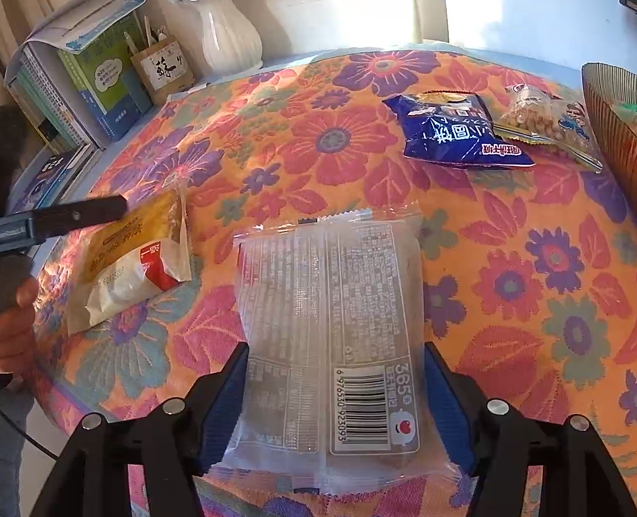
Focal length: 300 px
Who's farther from the camera here, the surface at x=140, y=409 or the surface at x=459, y=83? Return JSON. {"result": "surface at x=459, y=83"}
Give an estimate of the distance between the surface at x=99, y=261 and the surface at x=552, y=76. (in mm) Return JSON. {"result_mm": 547}
Need depth of the surface at x=239, y=497 from the camera. (in mm) Return JSON. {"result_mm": 107}
Along the viewing direction, how far away is the surface at x=99, y=261? (in mm) Return JSON. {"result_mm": 188}
is the surface at x=307, y=383 further away than 68 millimetres from cam
Return JSON. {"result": true}
Could you estimate how far the surface at x=490, y=159 is from the camera? (in mm) Return JSON. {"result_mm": 166}
Camera distance of the surface at x=552, y=76? (in mm) Return JSON. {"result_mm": 264}
